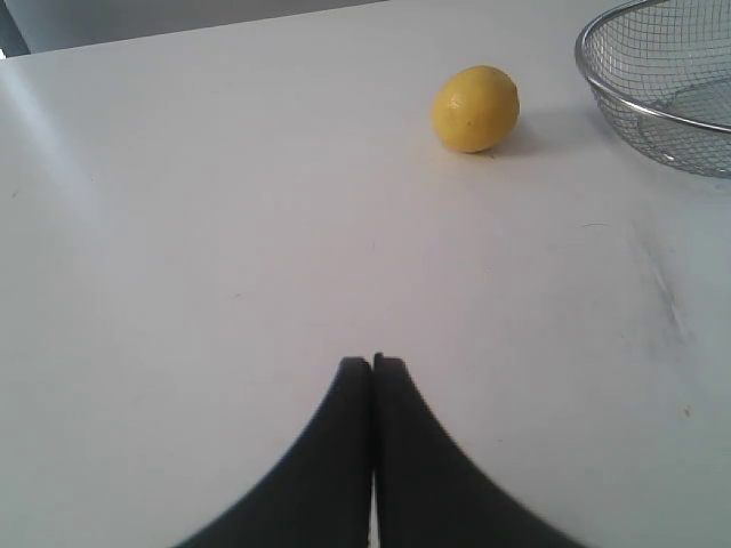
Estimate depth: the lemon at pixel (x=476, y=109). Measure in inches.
14.7
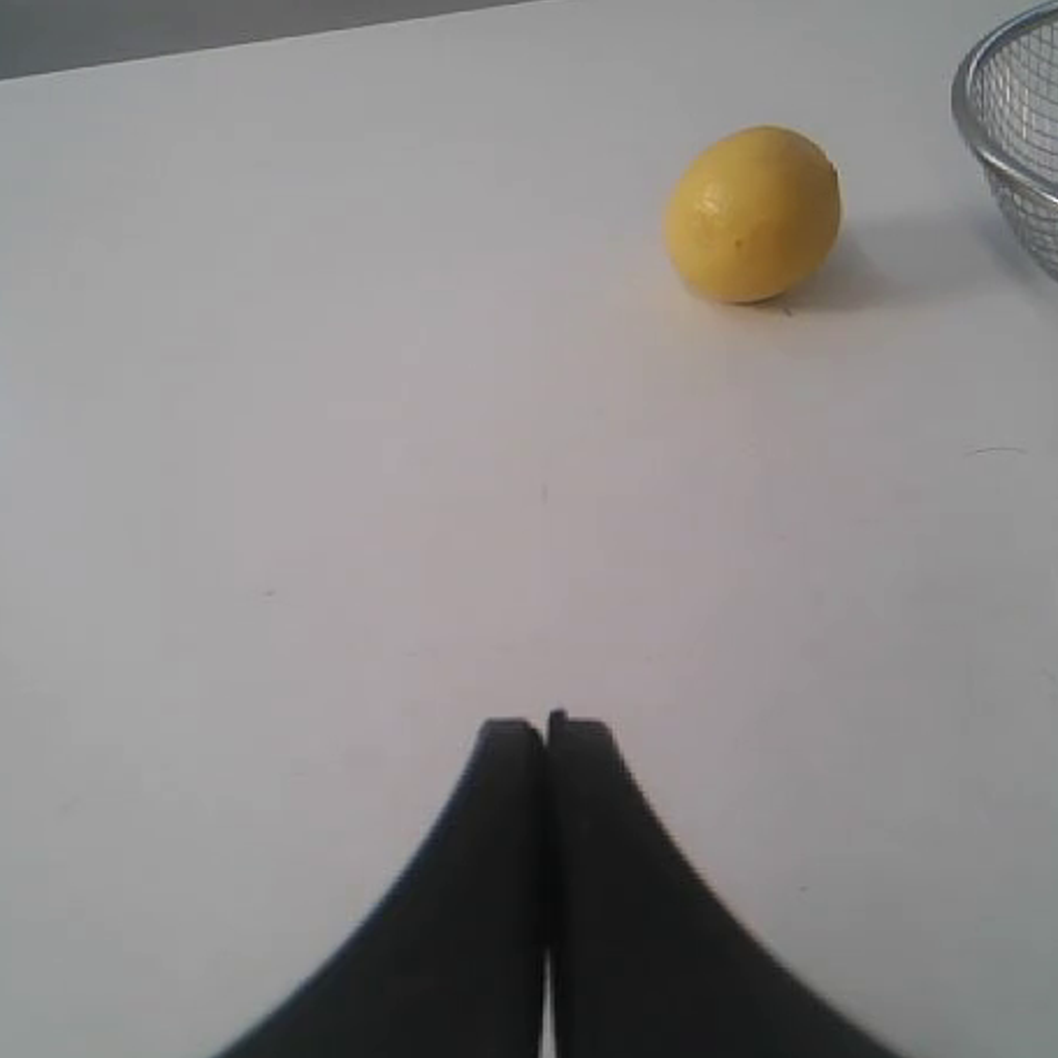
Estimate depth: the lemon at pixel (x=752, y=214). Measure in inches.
14.7
